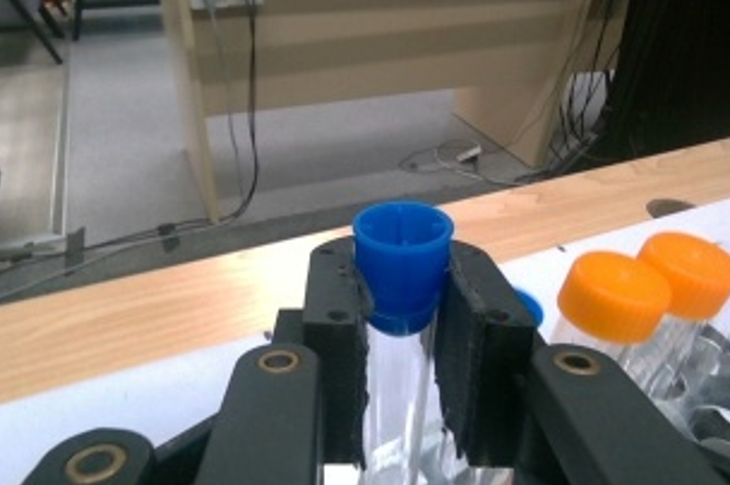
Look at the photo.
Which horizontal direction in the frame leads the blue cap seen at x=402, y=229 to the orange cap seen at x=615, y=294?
right
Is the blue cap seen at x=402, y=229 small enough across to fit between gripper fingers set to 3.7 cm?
yes
